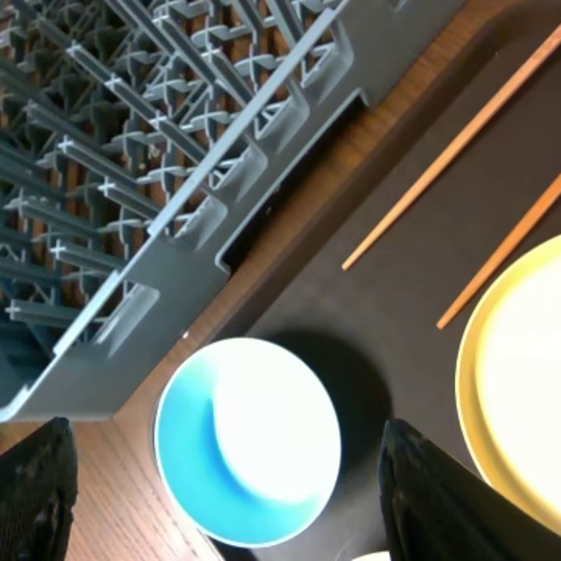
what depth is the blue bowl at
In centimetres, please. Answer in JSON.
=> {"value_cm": 33.4}
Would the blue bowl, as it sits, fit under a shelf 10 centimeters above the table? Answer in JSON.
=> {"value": true}
